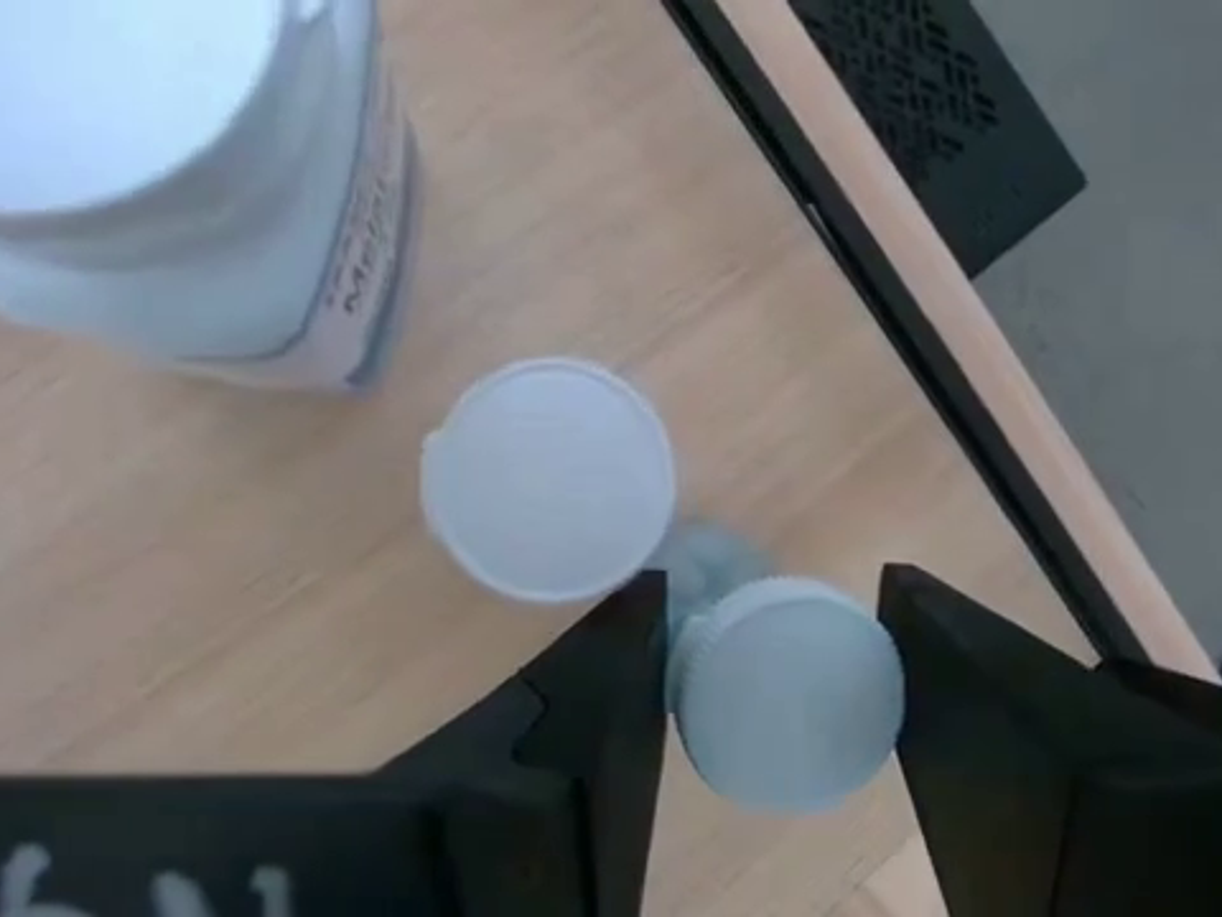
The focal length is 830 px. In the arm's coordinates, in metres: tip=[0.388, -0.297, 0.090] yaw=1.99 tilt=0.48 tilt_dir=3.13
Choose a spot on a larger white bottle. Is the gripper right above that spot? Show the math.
Larger white bottle: at (141, 154)
Where the gripper would land: (775, 602)
Offset right in the image ≈ -0.061 m
Offset up in the image ≈ 0.037 m
Image right, in the arm's axes = (cos(yaw), sin(yaw)) = (cos(1.99), sin(1.99)) = (-0.407, 0.913)
Image up, in the arm's axes = (-sin(yaw), cos(yaw)) = (-0.913, -0.407)
Move = offset right × image right + offset up × image up = -0.061 × (-0.407, 0.913) + 0.037 × (-0.913, -0.407) = (-0.009, -0.071) m
New position = tip + move = (0.388, -0.297) + (-0.009, -0.071) = (0.379, -0.368) m
Distance to move = √((-0.009)² + (-0.071)²) = 0.072 m
Lined up (within 0.02 m)? 0.072 ≥ 0.02, so no
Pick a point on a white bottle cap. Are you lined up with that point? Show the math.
White bottle cap: at (548, 475)
Where the gripper would land: (775, 602)
Offset right in the image ≈ -0.030 m
Offset up in the image ≈ 0.016 m
Image right, in the arm's axes = (cos(yaw), sin(yaw)) = (cos(1.99), sin(1.99)) = (-0.407, 0.913)
Image up, in the arm's axes = (-sin(yaw), cos(yaw)) = (-0.913, -0.407)
Move = offset right × image right + offset up × image up = -0.030 × (-0.407, 0.913) + 0.016 × (-0.913, -0.407) = (-0.002, -0.034) m
New position = tip + move = (0.388, -0.297) + (-0.002, -0.034) = (0.386, -0.331) m
Distance to move = √((-0.002)² + (-0.034)²) = 0.034 m
Lined up (within 0.02 m)? 0.034 ≥ 0.02, so no
